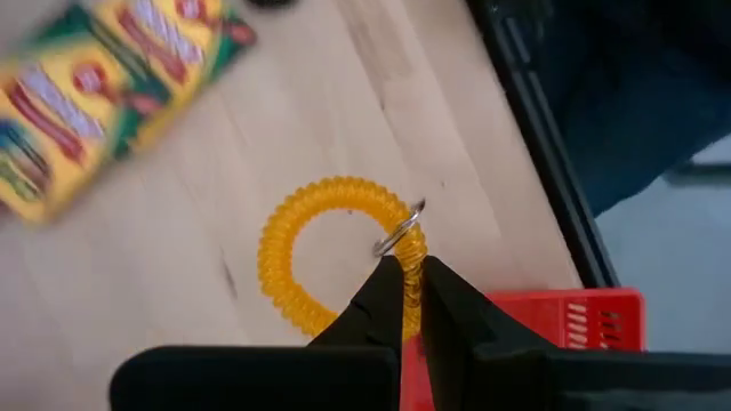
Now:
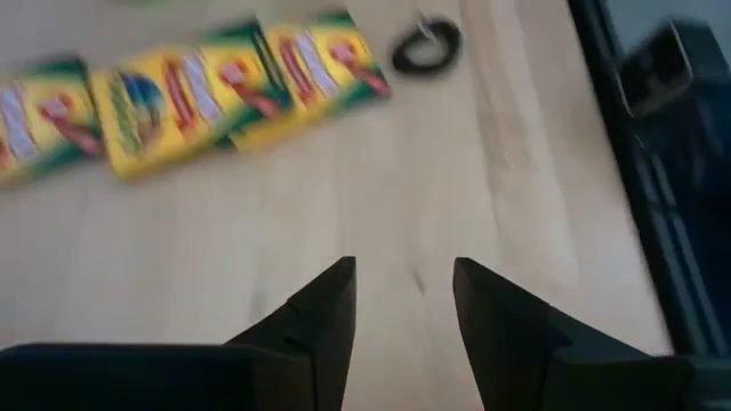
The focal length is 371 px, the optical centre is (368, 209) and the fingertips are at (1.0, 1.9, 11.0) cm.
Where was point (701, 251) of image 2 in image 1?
[555, 94]
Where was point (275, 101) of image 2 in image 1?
[150, 93]
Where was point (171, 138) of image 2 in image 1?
[65, 170]
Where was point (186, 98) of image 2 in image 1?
[55, 123]
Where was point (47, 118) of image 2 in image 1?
out of view
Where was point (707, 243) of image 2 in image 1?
[556, 86]
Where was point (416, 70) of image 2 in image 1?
[274, 0]
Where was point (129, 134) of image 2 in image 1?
[20, 182]
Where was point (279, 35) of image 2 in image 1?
[115, 12]
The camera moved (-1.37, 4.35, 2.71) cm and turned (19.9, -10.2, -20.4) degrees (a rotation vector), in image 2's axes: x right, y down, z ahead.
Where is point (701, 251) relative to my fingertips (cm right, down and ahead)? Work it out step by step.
In image 1: (555, 94)
Lens distortion: small
Without the rotation = (555, 94) rotated by (-19.9, 10.2, 20.4) degrees = (651, 310)
Shift in y = 310 − 251 = 59 px
Pixels from centre = 310 − 209 = 101 px
Depth = (focal length × move down − pixels from centre × move ahead) / shift = (371 × 4.35 − 101 × 2.71) / 59 = (1613.85 − 273.71) / 59 = 1340.14 / 59 = 22.7 cm
Right of the camera ≈ 20.7 cm
Down from the camera ≈ 2.6 cm
Offset = (right, down, depth) − fingertips = (20.7, 2.6, 22.7) − (1.0, 1.9, 11.0) = (19.7, 0.7, 11.7) cm
Between the fingers? no
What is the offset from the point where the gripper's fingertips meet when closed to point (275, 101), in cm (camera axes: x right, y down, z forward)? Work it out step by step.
In image 1: (150, 93)
Lens distortion: small
Without the rotation = (150, 93) rotated by (-19.9, 10.2, 20.4) degrees = (266, 179)
Shift in y = 179 − 101 = 78 px
Pixels from centre = 179 − 209 = -30 px
Depth = (focal length × move down − pixels from centre × move ahead) / shift = (371 × 4.35 − (-30) × 2.71) / 78 = (1613.85 − (-81.3)) / 78 = 1695.15 / 78 = 21.7 cm
Right of the camera = (x − centre x) × depth / focal length = (275 − 368) × 21.7 / 371 = -5.4 cm
Down from the camera = (y − centre y) × depth / focal length = (101 − 209) × 21.7 / 371 = -6.3 cm
Offset = (right, down, depth) − fingertips = (-5.4, -6.3, 21.7) − (1.0, 1.9, 11.0) = (-6.4, -8.2, 10.7) cm
Between the fingers? no
